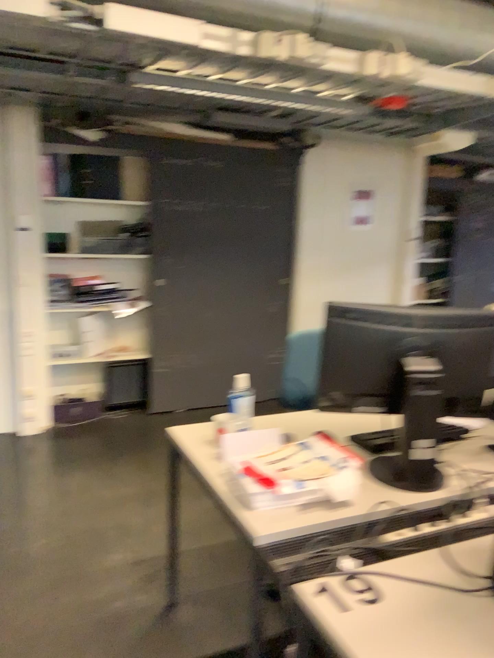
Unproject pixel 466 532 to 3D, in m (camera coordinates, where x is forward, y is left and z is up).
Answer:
(1.46, -0.58, -0.55)

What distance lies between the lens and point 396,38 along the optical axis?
8.28 ft

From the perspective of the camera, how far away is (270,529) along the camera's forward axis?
4.65 feet

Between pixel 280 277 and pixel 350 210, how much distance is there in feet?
2.82

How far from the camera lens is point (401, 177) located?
16.2ft

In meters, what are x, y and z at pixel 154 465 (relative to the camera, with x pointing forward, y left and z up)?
(3.44, 0.59, -0.87)

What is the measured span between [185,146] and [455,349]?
3052 millimetres

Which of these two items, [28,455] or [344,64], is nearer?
[344,64]

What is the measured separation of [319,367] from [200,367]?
283 cm

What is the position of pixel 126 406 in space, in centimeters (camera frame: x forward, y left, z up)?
(447, 100, -65)

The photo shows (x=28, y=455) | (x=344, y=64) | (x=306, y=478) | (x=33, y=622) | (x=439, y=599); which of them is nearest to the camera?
(x=439, y=599)

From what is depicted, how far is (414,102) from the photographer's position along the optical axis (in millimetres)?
2803

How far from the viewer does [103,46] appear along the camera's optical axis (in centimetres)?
209

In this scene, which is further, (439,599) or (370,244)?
(370,244)

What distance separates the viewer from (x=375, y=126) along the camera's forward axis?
3332 millimetres

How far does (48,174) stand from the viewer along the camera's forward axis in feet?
13.0

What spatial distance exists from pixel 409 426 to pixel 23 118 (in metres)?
3.29

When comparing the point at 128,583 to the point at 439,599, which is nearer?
the point at 439,599

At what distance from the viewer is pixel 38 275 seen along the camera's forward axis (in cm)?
380

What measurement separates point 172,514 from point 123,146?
293 centimetres

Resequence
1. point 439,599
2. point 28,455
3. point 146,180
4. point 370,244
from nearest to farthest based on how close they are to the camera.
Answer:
point 439,599 → point 28,455 → point 146,180 → point 370,244

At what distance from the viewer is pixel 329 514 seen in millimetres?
1485

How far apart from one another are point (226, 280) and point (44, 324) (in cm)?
144
